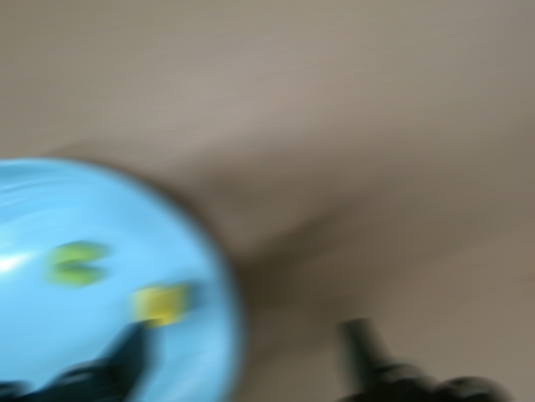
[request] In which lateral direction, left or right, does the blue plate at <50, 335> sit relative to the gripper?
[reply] Left.
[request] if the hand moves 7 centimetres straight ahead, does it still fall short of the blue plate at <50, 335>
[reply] No.
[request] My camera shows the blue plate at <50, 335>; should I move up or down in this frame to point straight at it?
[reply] Down.
